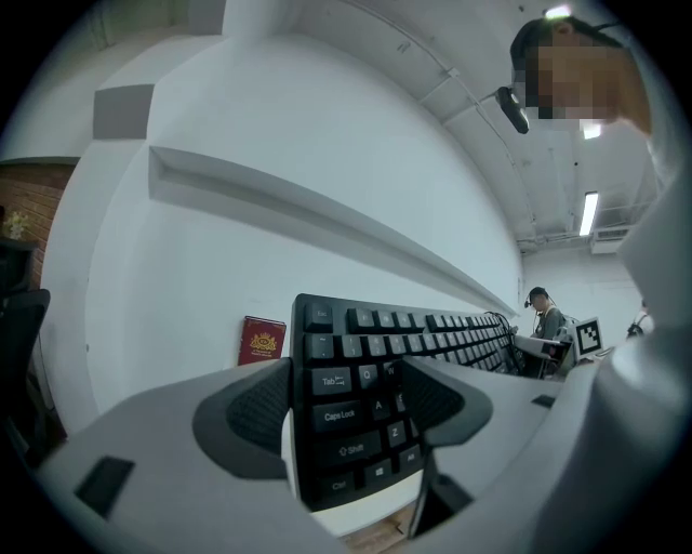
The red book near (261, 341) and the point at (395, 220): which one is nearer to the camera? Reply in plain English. Of the red book near (261, 341) and the point at (395, 220), the camera is closer to the red book near (261, 341).
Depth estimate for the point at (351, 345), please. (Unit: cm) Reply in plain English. The point at (351, 345) lies at roughly 10.6 cm from the camera.
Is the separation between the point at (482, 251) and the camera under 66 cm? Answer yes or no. No.
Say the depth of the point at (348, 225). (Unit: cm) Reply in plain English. From where the picture was taken, the point at (348, 225) is about 75.9 cm away.
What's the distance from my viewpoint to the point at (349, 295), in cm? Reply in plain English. The depth of the point at (349, 295) is 76.2 cm.
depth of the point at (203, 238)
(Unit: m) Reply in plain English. The camera is separated from the point at (203, 238) by 0.491 m.
